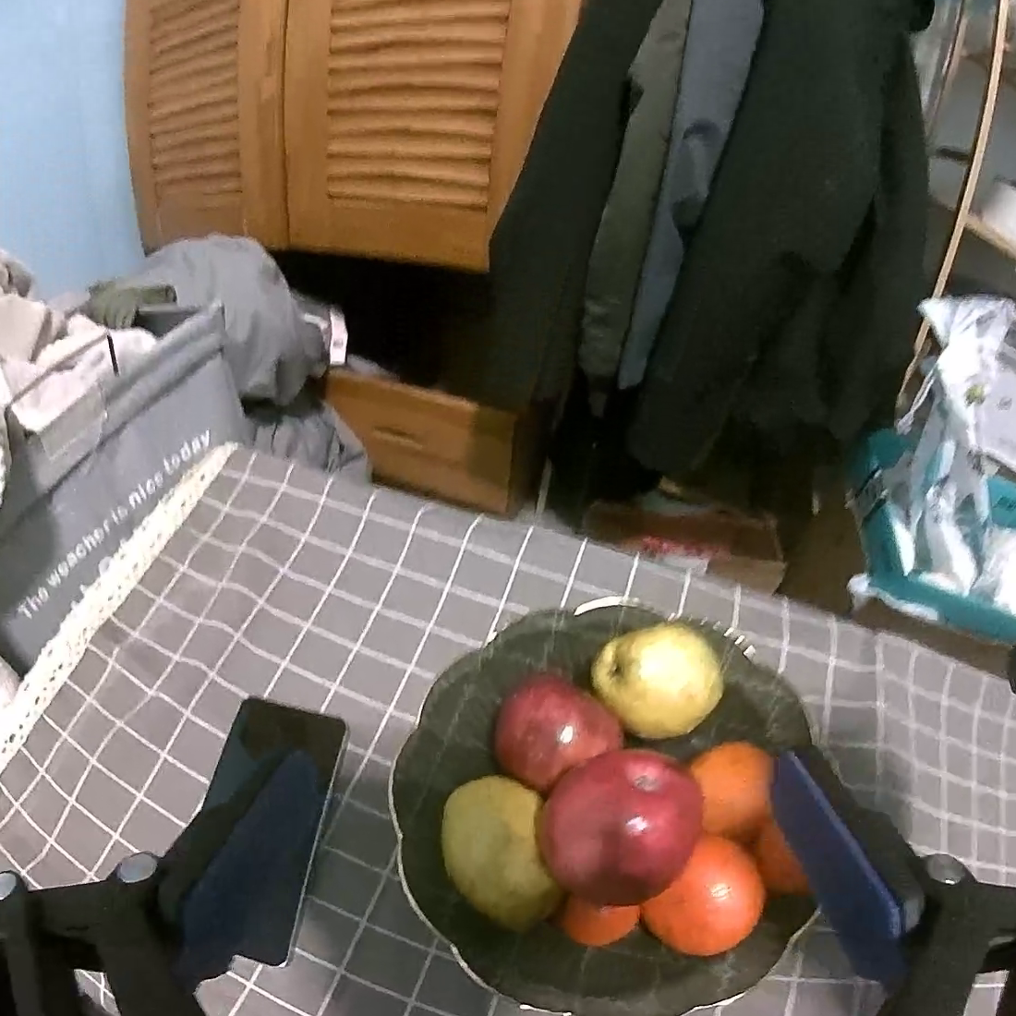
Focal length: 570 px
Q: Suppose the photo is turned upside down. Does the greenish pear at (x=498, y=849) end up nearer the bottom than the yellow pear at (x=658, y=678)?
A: No.
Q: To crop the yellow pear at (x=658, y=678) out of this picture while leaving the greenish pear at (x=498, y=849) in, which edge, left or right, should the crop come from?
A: Right.
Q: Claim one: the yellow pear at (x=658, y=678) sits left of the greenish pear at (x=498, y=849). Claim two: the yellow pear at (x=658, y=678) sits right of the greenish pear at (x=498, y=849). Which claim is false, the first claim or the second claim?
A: The first claim.
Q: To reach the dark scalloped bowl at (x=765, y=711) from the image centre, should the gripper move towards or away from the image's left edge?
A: Away from.
